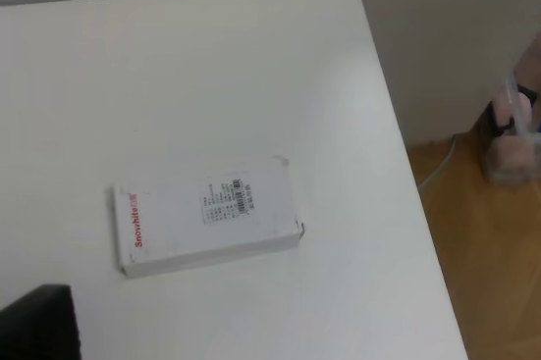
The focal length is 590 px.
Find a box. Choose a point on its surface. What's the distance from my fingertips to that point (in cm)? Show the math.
Where the fingertips would meet: at (335, 332), depth ≈ 12.0 cm
Box: at (226, 212), depth ≈ 51.4 cm
Forward = object depth − fingertip depth = 51.4 − 12.0 = 39.4 cm
Right of the fingertips ≈ -7.9 cm
Down from the fingertips ≈ -0.3 cm
Distance = √(forward² + right² + down²) = √(39.4² + (-7.9)² + (-0.3)²) = 40.2 cm
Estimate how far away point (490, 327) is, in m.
1.238
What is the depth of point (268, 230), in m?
0.511
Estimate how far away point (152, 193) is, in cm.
51.6
